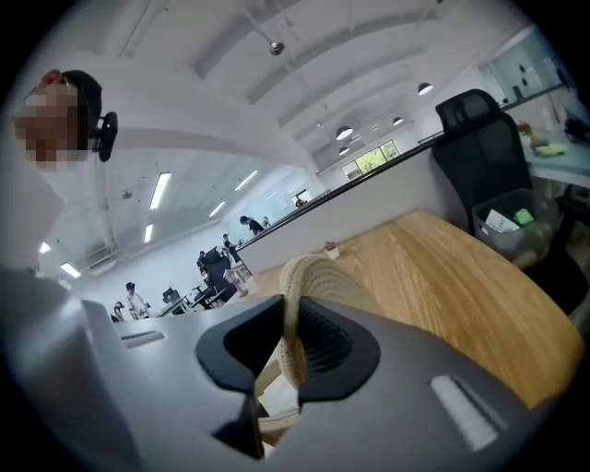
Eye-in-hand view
### is the spot at pixel (372, 227) behind the spot at pixel (275, 202) depth-wise
Nope.

### What distance separates the spot at pixel (249, 265) from the camera? Measure in cm.
109 centimeters.

### Which is closer to where the photo was taken from, the spot at pixel (357, 151) or the spot at pixel (194, 185)?
The spot at pixel (194, 185).

### What depth would a depth sensor at the camera report for the spot at pixel (199, 244)? Measure in cm.
558 centimeters.

### Between the spot at pixel (357, 151) and the spot at pixel (170, 183), how far is it? Measure in cm.
711 centimeters.

